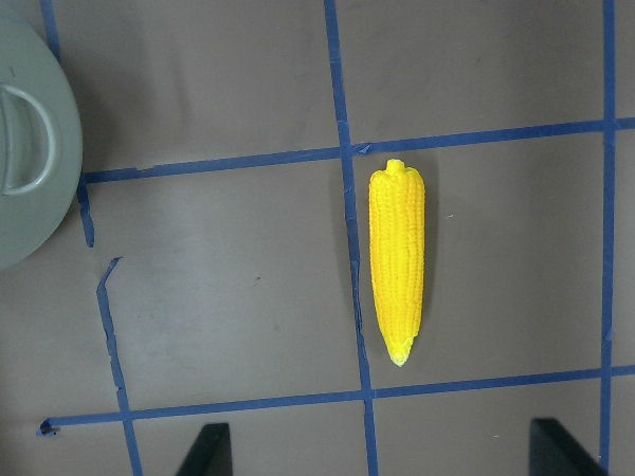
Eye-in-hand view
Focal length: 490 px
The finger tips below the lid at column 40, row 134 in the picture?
yes
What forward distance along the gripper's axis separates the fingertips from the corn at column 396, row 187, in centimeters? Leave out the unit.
25.5
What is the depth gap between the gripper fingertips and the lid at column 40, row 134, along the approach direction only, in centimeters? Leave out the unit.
19.5
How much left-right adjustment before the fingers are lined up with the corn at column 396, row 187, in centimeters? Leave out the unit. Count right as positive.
3.1
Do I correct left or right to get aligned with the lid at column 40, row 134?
left
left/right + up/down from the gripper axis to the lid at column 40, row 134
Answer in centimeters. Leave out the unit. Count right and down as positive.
-22.5, -12.3
